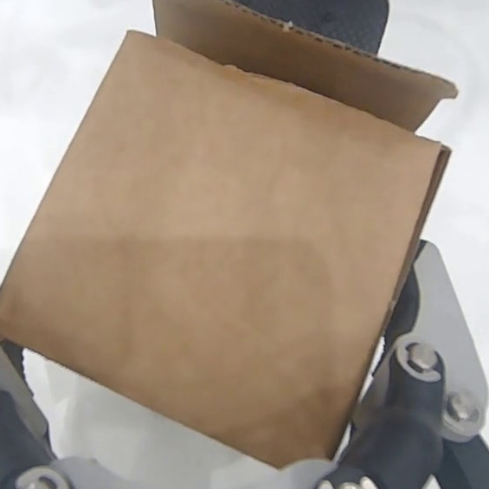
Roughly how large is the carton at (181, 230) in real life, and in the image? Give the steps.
Physical size ~ 8.3 cm
Endpoints: (54, 177), (386, 317)
Apparent size = sqrt((386 - 54)**2 + (317 - 177)**2) = 360 px
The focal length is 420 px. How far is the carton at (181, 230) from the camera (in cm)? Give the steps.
Depth = focal length * physical size / apparent size = 420 * 8.3 / 360 = 9.7 cm
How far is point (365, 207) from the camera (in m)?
0.097
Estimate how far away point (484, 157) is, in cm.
19.0
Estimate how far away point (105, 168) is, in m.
0.100
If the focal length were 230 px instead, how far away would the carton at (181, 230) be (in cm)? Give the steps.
Depth = focal length * physical size / apparent size = 230 * 8.3 / 360 = 5.3 cm
